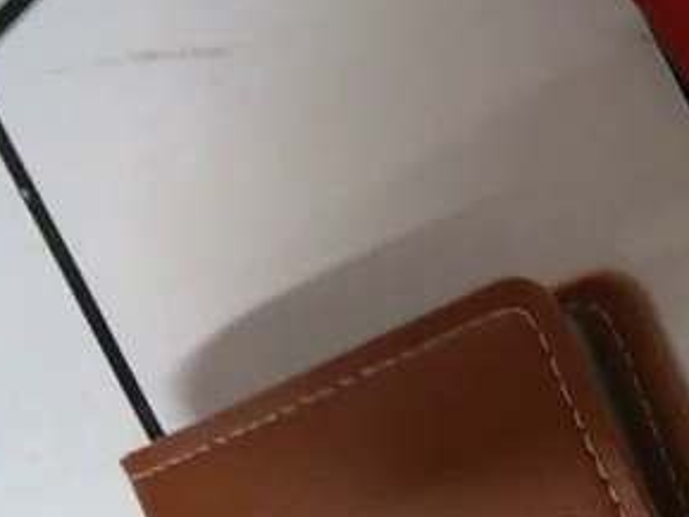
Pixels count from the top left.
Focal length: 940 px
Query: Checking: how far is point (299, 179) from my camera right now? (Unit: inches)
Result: Approximately 5.1 in.
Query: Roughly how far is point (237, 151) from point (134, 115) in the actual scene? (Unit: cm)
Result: Approximately 1.9 cm.
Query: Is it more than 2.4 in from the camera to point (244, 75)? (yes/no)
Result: Yes.
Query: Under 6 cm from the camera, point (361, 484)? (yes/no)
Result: No.
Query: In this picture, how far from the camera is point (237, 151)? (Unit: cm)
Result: Approximately 13.5 cm.
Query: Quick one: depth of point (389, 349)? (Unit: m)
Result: Approximately 0.111 m.
